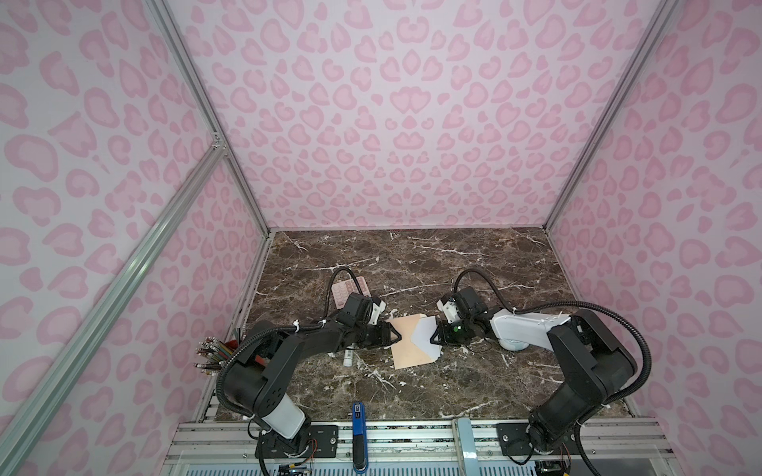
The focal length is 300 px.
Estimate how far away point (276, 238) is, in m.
1.21
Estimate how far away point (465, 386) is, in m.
0.84
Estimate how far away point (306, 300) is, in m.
1.02
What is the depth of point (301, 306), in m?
1.01
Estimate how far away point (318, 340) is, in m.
0.59
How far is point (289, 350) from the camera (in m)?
0.48
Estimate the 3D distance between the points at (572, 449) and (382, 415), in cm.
47.4
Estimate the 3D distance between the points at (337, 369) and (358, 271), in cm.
35.5
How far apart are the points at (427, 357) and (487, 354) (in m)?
0.18
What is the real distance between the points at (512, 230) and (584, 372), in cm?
84.3
